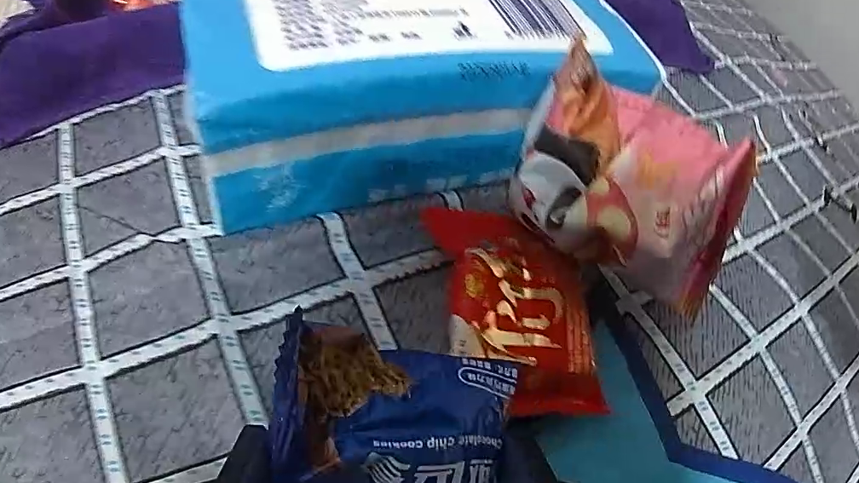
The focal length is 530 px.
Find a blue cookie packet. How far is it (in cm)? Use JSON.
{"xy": [396, 437], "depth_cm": 10.5}
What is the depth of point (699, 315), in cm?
16.7
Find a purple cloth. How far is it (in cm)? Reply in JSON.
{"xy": [70, 56], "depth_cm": 15.9}
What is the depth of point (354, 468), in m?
0.10
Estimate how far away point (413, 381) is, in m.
0.11
